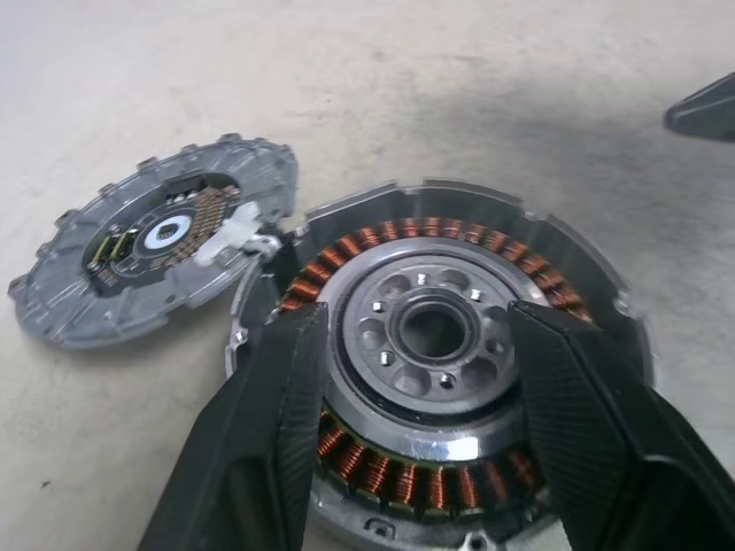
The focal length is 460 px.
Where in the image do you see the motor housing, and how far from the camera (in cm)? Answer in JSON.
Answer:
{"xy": [458, 378], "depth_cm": 10.0}

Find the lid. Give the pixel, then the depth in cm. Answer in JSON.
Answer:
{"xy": [155, 251], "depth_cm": 13.1}

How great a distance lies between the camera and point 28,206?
16.5 cm

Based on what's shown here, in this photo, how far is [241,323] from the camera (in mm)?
105

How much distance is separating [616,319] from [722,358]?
35mm

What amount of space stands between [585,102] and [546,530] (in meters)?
0.165

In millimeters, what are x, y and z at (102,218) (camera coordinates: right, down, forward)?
(-85, -19, 145)

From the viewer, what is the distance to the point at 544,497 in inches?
3.45

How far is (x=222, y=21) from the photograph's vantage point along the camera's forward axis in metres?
0.250

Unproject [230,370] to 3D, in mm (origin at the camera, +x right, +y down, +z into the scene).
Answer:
(-30, 20, 100)

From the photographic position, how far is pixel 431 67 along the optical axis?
207 mm

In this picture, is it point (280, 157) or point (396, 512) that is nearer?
point (396, 512)

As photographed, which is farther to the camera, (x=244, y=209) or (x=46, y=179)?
(x=46, y=179)

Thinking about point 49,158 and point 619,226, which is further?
point 49,158

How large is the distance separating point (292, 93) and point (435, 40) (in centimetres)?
7.7

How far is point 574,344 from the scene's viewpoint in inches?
2.95

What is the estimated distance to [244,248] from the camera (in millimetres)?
116

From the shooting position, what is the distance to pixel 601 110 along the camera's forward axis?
0.593 ft

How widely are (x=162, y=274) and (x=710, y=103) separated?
0.471 ft
